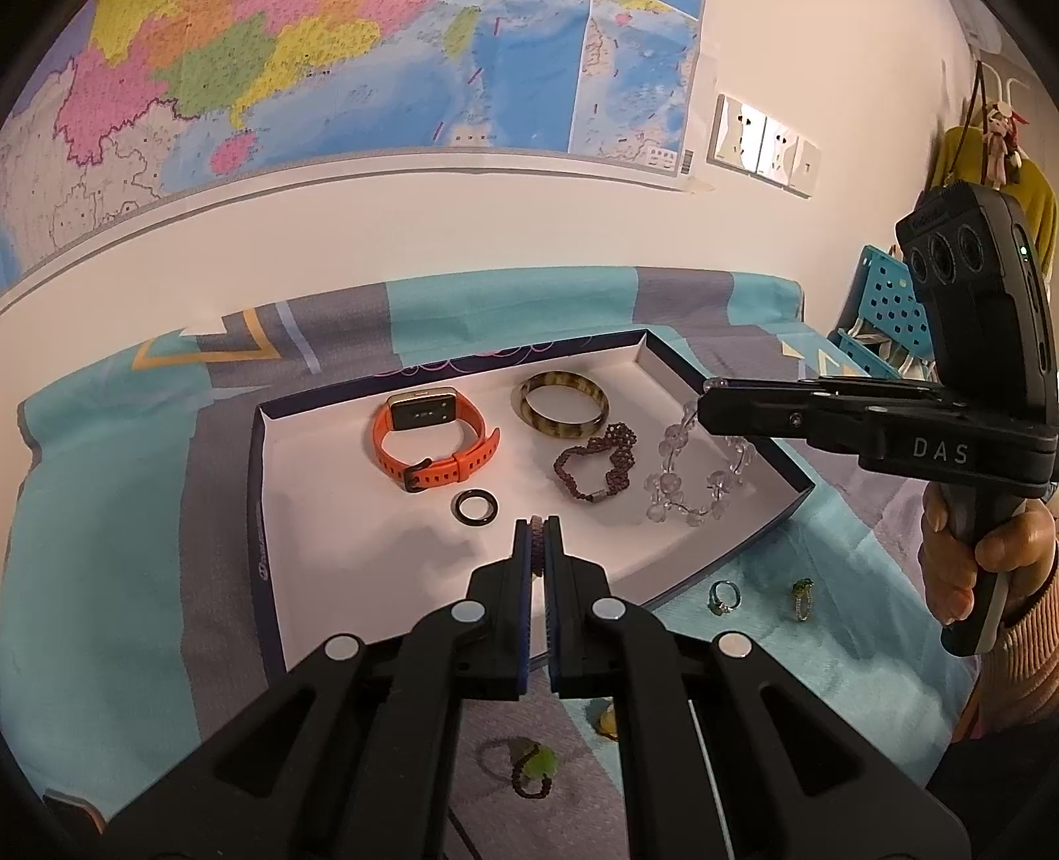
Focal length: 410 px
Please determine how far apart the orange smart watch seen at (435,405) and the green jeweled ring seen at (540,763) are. ~19.8 cm
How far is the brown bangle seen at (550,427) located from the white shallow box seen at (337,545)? ~14.5 cm
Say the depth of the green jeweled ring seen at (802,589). ~18.0 cm
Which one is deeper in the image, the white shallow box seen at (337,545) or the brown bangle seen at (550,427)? the brown bangle
